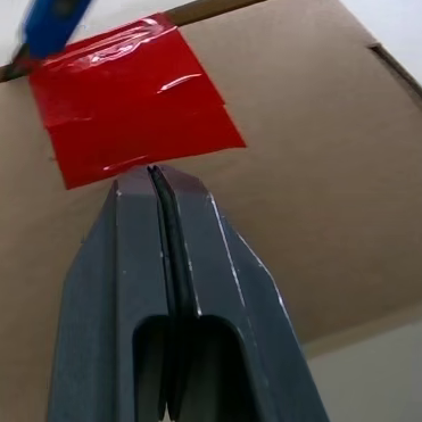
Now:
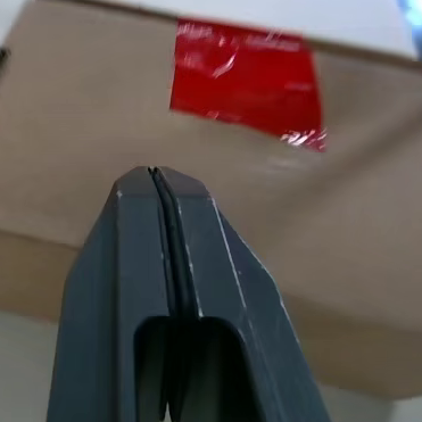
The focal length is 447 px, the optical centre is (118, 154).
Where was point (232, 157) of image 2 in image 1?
hidden
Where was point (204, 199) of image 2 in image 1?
on the gripper
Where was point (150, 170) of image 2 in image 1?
on the gripper
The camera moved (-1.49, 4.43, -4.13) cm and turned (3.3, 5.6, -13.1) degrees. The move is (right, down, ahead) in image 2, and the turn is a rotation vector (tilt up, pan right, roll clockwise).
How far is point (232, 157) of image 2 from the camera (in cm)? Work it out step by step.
Same point in image 1: hidden, so can't triangulate
Depth by eye ≈ 11.9 cm
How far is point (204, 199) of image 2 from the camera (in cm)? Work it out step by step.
Same point in image 1: it moves with the camera, so can't triangulate
Depth by eye ≈ 7.3 cm
